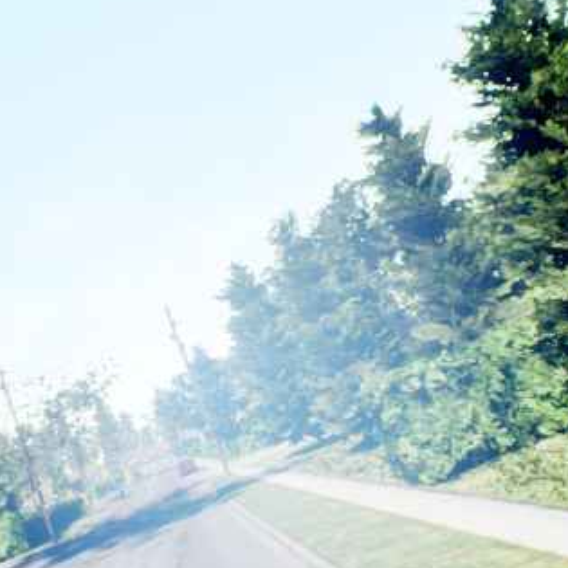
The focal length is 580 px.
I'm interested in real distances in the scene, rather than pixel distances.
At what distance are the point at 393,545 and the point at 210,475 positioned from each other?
119 feet

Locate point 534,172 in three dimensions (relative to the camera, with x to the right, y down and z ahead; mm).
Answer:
(5008, -2179, 13332)

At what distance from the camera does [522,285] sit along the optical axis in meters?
22.1

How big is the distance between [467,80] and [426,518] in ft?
33.2

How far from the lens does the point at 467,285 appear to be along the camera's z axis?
22228 mm

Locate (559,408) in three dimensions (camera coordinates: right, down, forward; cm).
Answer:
(647, 312, 1496)

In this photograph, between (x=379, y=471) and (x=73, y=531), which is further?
(x=73, y=531)

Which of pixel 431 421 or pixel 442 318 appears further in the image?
pixel 442 318

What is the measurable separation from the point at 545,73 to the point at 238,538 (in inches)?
521

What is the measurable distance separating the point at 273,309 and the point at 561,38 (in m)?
23.6

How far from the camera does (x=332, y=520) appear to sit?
1316cm

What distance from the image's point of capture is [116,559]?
61.5ft

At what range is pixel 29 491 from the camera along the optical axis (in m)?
61.9

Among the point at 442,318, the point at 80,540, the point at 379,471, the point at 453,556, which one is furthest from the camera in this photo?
the point at 80,540

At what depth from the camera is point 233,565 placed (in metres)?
12.4

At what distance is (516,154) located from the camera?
48.6 ft

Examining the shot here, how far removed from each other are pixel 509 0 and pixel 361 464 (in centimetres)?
1438

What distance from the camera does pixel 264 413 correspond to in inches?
1350

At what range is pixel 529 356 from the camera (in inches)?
591

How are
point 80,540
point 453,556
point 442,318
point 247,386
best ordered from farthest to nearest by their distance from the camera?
point 247,386
point 80,540
point 442,318
point 453,556

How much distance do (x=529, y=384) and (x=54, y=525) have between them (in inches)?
1623

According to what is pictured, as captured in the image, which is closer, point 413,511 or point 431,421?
point 413,511

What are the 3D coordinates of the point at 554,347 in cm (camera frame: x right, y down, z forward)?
(611, 160, 1458)
